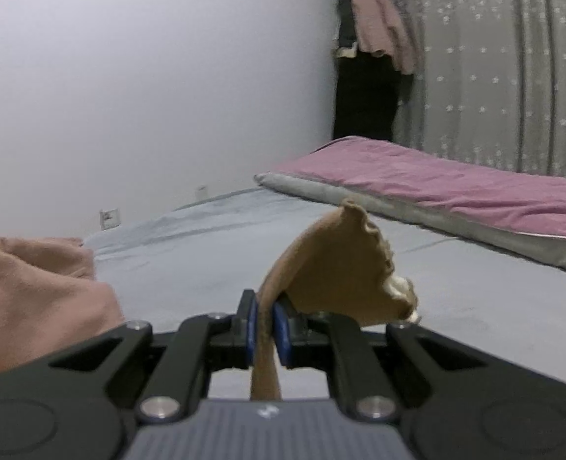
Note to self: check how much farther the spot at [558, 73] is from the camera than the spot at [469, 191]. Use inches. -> 21.4 in
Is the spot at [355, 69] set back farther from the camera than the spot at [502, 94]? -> yes
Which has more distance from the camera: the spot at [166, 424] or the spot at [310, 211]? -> the spot at [310, 211]
